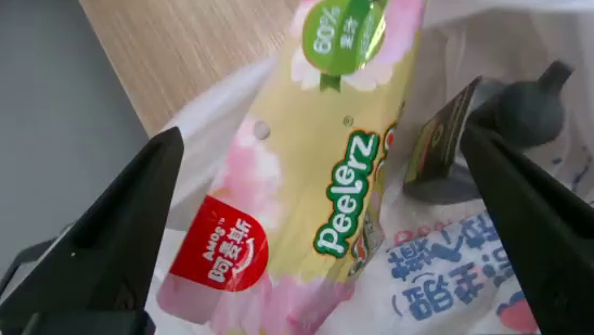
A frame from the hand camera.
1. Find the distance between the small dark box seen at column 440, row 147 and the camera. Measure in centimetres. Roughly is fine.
~20 cm
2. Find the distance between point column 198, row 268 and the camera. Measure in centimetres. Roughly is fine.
~13 cm
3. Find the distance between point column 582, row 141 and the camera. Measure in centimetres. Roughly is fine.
~24 cm
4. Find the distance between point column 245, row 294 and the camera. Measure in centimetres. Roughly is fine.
~13 cm
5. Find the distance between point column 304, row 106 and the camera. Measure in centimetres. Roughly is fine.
~13 cm
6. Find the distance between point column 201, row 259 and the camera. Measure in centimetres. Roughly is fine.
~13 cm
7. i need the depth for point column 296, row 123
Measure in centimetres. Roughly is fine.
~13 cm
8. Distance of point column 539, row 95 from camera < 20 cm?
Yes
